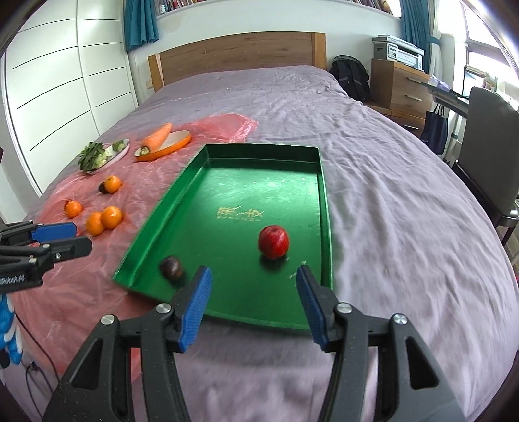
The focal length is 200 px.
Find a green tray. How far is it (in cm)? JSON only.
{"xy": [235, 189], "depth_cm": 30.7}
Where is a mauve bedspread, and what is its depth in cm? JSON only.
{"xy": [417, 248], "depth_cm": 18.5}
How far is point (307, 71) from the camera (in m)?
1.097
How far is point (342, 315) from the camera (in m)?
0.069
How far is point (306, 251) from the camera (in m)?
0.218
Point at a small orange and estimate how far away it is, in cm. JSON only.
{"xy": [112, 216], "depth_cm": 27.5}
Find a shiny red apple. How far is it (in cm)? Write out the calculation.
Location: (272, 241)
Edge pixels: (273, 225), (273, 259)
Size in pixels = 259 - 225 = 34 px
Real size ≈ 3.5 cm
Distance = focal length * real size / size in pixels = 200 * 3.5 / 34 = 20.6 cm
